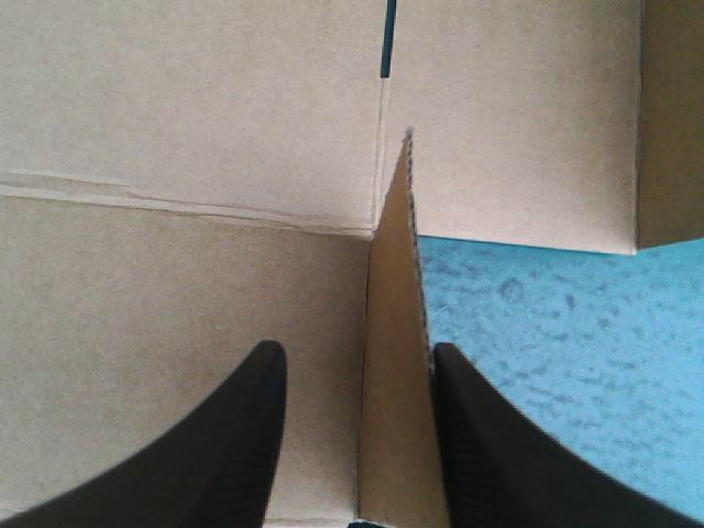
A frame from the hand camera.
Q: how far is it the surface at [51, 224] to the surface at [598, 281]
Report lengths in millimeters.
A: about 204 mm
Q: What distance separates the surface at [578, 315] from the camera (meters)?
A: about 0.214 m
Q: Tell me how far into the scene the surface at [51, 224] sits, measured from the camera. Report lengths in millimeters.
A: about 188 mm
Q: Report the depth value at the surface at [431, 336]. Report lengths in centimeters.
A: about 20.4 cm
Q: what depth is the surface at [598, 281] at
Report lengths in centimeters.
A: about 21.7 cm
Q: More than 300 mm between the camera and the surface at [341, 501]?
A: no
